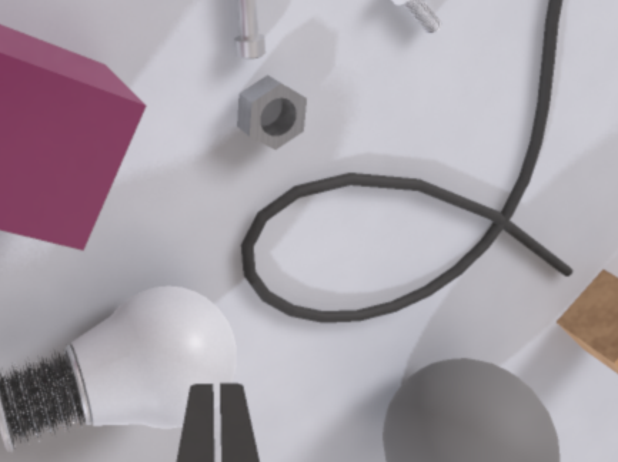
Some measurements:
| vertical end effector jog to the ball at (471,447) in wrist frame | 11.7 cm down |
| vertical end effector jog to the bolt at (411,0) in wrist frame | 3.8 cm up |
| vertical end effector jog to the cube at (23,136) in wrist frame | 1.6 cm up |
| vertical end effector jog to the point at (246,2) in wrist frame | 4.0 cm up |
